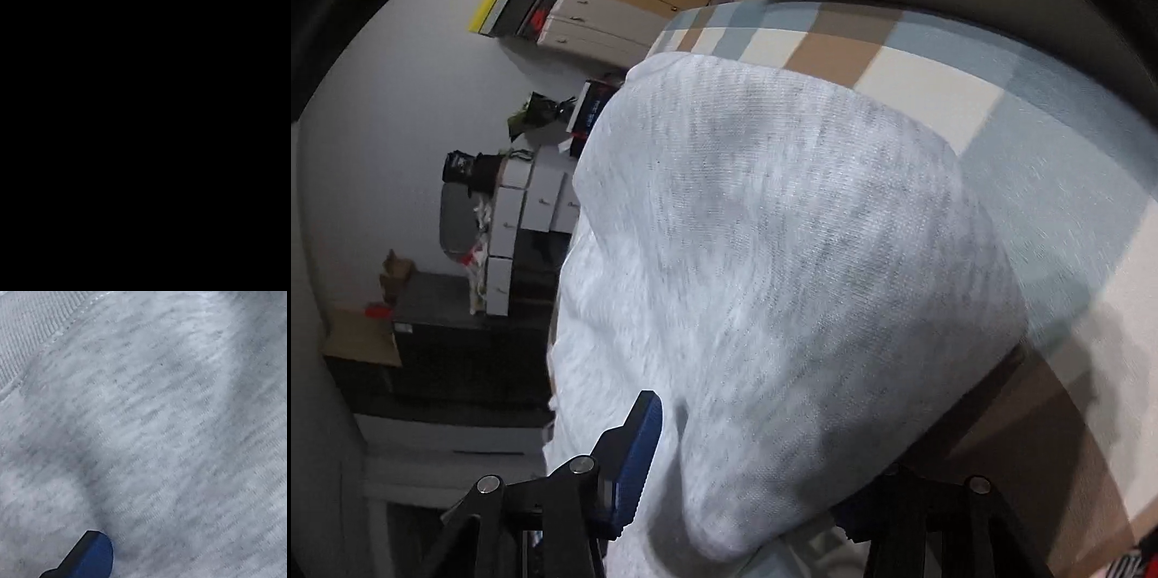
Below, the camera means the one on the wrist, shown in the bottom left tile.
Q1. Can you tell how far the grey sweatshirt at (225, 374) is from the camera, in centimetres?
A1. 11.0 cm

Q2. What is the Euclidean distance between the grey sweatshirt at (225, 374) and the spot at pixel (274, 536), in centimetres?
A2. 5.6 cm

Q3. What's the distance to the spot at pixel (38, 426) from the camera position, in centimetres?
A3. 12.3 cm

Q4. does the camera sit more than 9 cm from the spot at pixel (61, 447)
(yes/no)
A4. yes

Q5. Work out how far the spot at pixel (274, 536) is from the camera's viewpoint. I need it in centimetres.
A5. 9.0 cm

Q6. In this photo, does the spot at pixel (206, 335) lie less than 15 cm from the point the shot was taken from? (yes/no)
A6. yes

